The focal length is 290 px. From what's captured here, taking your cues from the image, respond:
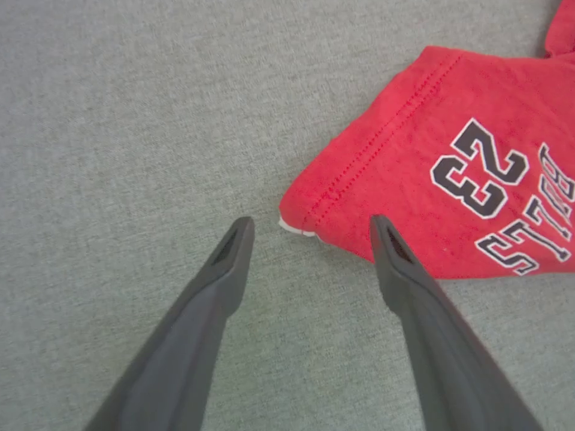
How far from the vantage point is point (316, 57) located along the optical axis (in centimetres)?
15.3

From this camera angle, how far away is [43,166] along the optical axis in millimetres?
150

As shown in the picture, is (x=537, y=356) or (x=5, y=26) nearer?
(x=537, y=356)

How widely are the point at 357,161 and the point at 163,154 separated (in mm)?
95

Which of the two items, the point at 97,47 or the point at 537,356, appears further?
the point at 97,47

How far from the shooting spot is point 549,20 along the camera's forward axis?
153 millimetres

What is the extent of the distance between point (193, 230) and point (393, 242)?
0.094 meters

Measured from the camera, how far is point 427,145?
0.427 ft

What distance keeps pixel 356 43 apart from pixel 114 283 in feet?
0.570

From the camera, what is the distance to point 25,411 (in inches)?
5.48

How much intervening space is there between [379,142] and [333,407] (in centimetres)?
12.4

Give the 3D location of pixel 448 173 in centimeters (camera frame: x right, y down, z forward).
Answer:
(7.3, -1.9, 12.7)

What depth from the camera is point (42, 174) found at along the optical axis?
0.149 m

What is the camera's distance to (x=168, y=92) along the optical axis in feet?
0.501

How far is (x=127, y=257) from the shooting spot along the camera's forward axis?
14.3cm

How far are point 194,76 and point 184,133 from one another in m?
0.032

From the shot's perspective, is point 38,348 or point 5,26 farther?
point 5,26

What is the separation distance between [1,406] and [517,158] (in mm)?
269

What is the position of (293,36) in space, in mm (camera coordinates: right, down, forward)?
(3, -99, 155)

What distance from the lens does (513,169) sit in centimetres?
12.4

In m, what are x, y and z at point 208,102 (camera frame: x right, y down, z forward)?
(-0.041, -0.059, 0.151)
